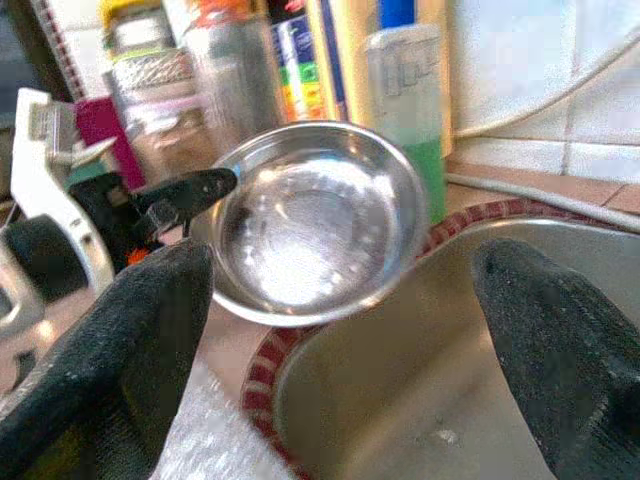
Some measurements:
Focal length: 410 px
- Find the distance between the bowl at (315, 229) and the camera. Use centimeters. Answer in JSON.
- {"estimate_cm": 28.0}
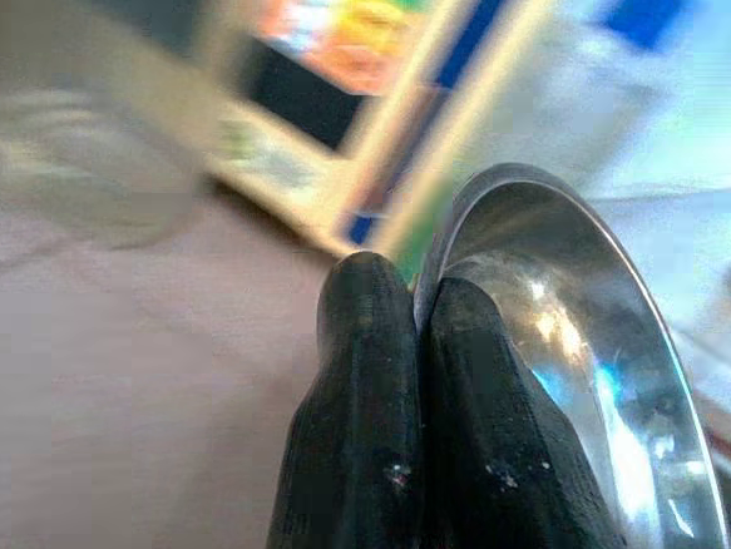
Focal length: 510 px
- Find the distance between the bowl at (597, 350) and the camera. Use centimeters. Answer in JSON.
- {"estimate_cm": 19.6}
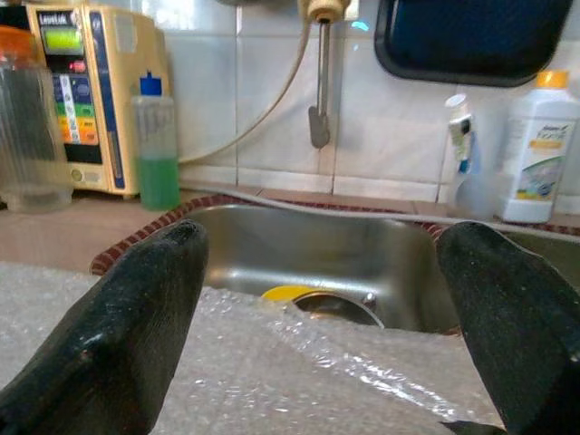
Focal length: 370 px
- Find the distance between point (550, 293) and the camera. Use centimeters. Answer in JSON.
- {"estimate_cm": 6.5}
